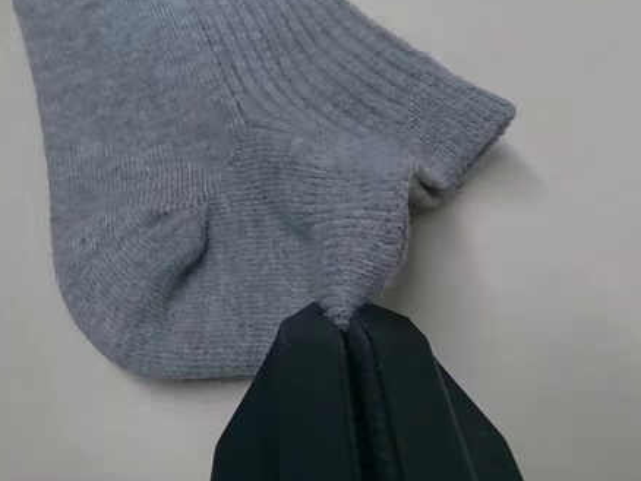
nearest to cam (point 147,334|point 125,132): point 147,334
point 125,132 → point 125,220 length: 1 in
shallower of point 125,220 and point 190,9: point 125,220
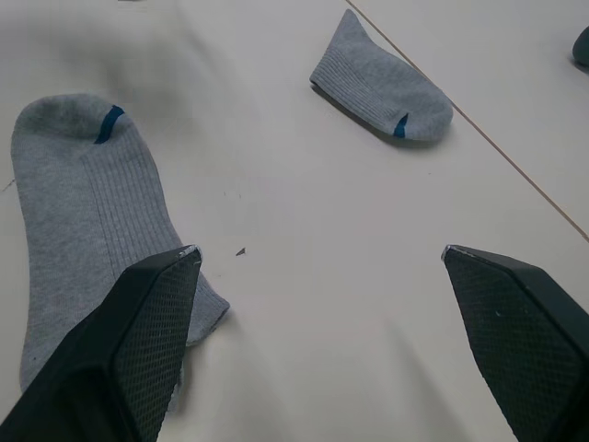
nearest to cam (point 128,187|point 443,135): point 128,187
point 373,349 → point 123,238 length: 6 in
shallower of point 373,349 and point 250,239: point 373,349
